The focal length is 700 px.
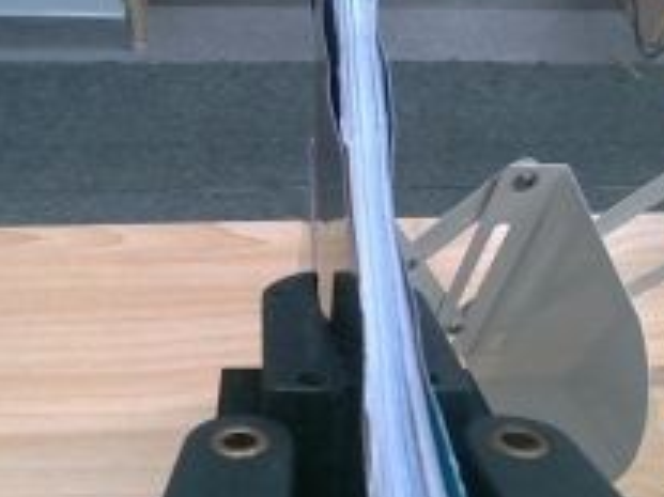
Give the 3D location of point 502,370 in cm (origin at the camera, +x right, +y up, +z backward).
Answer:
(7.6, -5.6, -32.3)

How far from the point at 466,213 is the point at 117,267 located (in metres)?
0.215

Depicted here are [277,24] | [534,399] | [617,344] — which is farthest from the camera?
[277,24]

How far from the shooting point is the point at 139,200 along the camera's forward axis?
1255 mm

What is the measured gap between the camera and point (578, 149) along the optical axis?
1.441m

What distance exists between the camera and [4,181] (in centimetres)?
125.7

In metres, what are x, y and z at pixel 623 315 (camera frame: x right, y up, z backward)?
(0.091, -0.022, -0.227)

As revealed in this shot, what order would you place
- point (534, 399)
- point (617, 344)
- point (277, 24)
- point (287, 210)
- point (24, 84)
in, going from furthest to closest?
1. point (277, 24)
2. point (24, 84)
3. point (287, 210)
4. point (534, 399)
5. point (617, 344)

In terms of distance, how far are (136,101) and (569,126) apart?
88.4 centimetres

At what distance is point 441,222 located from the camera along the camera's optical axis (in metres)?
0.281

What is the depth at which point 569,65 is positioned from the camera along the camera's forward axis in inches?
63.23

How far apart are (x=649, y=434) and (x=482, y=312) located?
125mm

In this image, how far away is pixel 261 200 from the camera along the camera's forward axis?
1281mm

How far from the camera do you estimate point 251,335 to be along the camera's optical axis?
380mm

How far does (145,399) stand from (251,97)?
3.844 ft

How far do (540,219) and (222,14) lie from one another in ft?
4.855

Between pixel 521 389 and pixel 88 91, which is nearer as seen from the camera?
pixel 521 389

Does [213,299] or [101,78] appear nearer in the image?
[213,299]

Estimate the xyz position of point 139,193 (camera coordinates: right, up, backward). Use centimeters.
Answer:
(-35.7, 10.0, -126.3)

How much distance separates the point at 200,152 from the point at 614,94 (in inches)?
34.94

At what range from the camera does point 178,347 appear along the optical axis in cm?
36.8

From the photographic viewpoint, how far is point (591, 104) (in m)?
1.531
